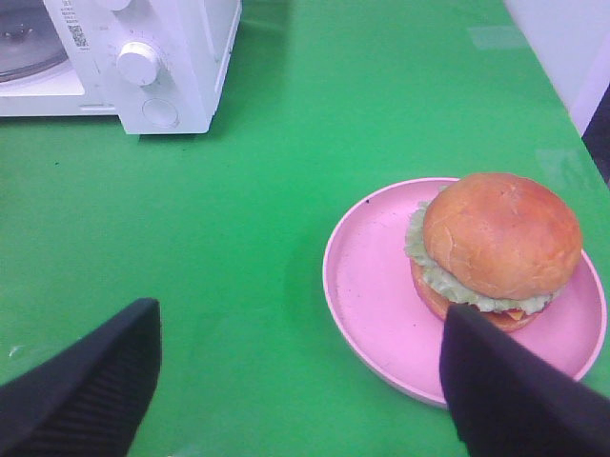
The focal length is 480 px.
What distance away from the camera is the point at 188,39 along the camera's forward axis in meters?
0.435

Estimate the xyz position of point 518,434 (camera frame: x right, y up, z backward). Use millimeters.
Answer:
(38, -40, -87)

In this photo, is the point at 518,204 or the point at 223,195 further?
the point at 223,195

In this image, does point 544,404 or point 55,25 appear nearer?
point 544,404

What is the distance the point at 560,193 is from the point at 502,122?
10.7 cm

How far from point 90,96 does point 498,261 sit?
401 mm

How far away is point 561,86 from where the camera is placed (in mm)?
551

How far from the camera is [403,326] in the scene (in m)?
0.363

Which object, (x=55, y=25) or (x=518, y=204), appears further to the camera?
(x=55, y=25)

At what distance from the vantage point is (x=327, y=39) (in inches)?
25.12

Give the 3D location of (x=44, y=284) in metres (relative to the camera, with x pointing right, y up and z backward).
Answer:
(-0.224, -0.063, -0.414)

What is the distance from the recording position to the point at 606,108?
528 mm

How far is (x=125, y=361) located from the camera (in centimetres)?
9.5

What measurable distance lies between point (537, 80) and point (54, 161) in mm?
544

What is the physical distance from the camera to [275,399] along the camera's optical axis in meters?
0.339

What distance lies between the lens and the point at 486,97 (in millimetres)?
540

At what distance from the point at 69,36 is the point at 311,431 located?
385 millimetres

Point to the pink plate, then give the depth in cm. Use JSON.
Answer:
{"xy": [372, 287], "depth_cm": 38.6}

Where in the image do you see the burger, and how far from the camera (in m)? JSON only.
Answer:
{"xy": [496, 249], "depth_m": 0.297}
